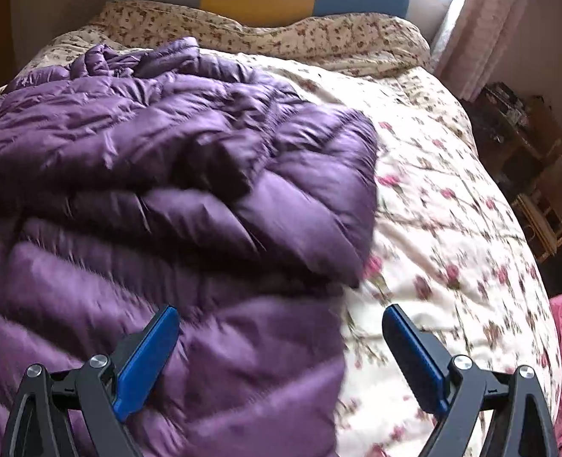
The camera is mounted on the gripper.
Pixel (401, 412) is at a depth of 116 millimeters.
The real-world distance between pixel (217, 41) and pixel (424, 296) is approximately 882 millimeters.
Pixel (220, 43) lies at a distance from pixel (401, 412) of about 941 millimeters.
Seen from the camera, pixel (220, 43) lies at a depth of 677 millimeters.
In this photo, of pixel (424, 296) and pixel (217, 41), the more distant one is pixel (217, 41).
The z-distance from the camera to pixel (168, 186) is 134 millimeters.
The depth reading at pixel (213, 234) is 124 millimeters.
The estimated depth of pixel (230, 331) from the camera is 111 millimeters.
